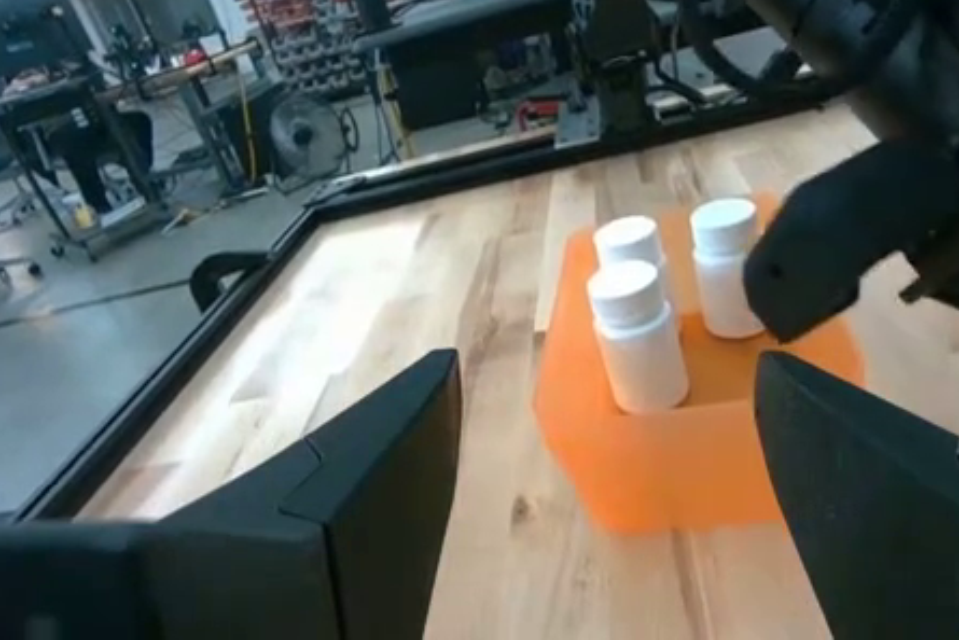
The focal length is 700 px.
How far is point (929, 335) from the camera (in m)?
0.371
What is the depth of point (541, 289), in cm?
52.5
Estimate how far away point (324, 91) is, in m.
3.704
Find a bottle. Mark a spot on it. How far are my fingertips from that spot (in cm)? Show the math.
Where the fingertips would meet: at (611, 380), depth ~ 11.0 cm
Bottle: at (634, 315), depth ~ 33.5 cm
Ahead = object depth - fingertip depth = 33.5 - 11.0 = 22.5 cm
Right of the fingertips ~ 3.2 cm
Down from the fingertips ~ 0.8 cm
Total distance = sqrt(ahead**2 + right**2 + down**2) = sqrt(22.5**2 + 3.2**2 + 0.8**2) = 22.7 cm
